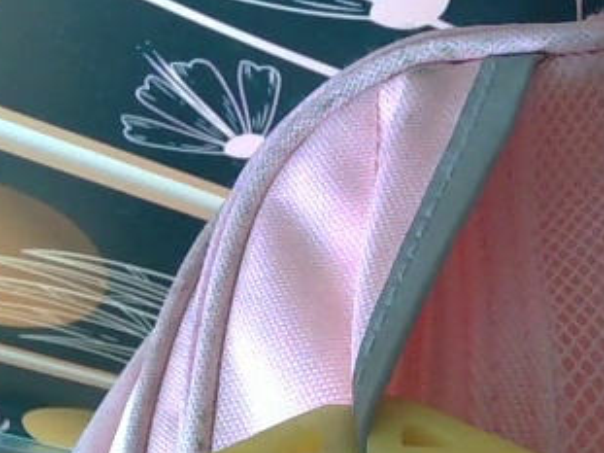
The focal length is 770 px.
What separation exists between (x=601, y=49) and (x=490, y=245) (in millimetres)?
40

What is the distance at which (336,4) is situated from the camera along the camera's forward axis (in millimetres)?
379

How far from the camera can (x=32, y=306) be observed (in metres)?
0.681

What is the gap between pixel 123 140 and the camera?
484 mm

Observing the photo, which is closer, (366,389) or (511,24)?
(366,389)

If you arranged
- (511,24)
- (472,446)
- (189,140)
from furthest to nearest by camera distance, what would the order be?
(189,140) → (511,24) → (472,446)

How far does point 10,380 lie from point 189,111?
1.604 ft

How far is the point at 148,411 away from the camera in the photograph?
13.3cm

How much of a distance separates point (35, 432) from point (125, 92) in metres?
0.632

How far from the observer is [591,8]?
0.363m

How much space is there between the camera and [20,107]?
468mm

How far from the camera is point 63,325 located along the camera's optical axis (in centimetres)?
70.8

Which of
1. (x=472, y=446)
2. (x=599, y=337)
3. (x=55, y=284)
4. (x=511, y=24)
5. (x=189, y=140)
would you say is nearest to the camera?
(x=472, y=446)

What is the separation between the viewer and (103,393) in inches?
32.63

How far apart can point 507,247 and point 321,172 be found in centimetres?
3.4

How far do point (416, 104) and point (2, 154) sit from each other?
0.438 meters

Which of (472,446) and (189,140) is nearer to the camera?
(472,446)

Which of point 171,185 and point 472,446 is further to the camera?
point 171,185

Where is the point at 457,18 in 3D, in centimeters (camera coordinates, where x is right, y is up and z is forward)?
(7.9, 10.5, 37.8)

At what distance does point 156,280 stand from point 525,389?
52.6 centimetres

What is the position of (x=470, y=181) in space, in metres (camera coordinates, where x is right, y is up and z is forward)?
(0.023, 0.006, 0.105)

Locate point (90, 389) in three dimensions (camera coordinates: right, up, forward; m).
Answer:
(-0.218, -0.167, 0.822)

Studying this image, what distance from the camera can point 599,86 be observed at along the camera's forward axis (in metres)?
0.129
